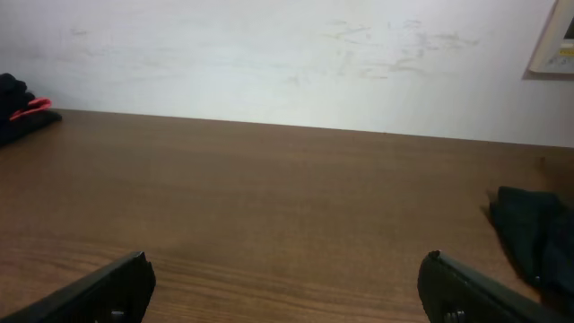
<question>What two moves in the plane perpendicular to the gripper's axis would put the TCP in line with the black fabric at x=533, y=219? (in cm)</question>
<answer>right by 28.6 cm, down by 12.9 cm</answer>
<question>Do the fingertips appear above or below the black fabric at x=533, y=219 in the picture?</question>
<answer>below</answer>
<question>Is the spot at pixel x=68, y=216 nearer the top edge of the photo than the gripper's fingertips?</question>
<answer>yes</answer>
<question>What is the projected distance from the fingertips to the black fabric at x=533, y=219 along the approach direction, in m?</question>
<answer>0.205 m</answer>
